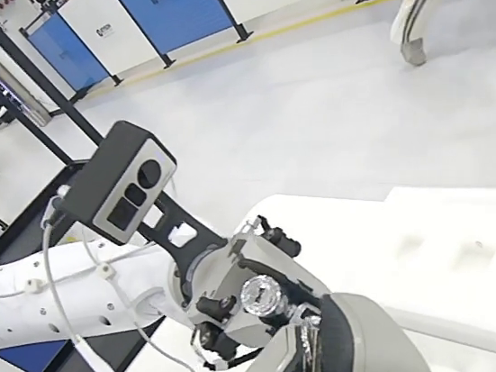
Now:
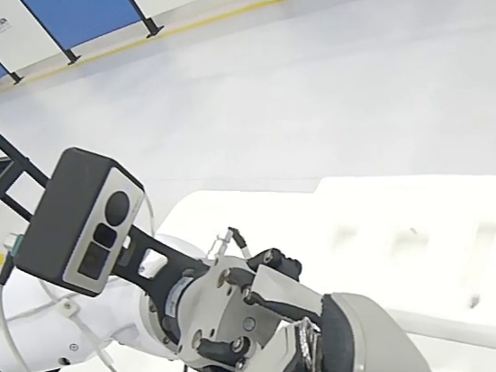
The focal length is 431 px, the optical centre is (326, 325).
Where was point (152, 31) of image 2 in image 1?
[242, 37]
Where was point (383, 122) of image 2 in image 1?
[462, 127]
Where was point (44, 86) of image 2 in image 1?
[141, 88]
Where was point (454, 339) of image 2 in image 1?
out of view
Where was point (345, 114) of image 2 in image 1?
[423, 120]
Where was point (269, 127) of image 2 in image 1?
[347, 131]
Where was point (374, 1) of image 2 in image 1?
[460, 4]
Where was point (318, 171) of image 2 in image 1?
[392, 176]
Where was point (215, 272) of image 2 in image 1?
moved
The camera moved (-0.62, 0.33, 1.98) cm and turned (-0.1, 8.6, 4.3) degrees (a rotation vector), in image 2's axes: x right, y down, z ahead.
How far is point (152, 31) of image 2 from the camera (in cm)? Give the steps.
Match in image 1: (242, 37)
Lens distortion: too large to triangulate
Estimated depth ≈ 347.7 cm
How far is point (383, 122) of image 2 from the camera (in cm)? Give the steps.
Match in image 1: (462, 127)
Lens distortion: small
Corrected for the turn = (462, 127) rotated by (0.1, -8.6, -4.3) degrees = (379, 126)
Disparity in x = 379 - 383 = -4 px, too small to triangulate
Estimated depth ≈ 169.3 cm
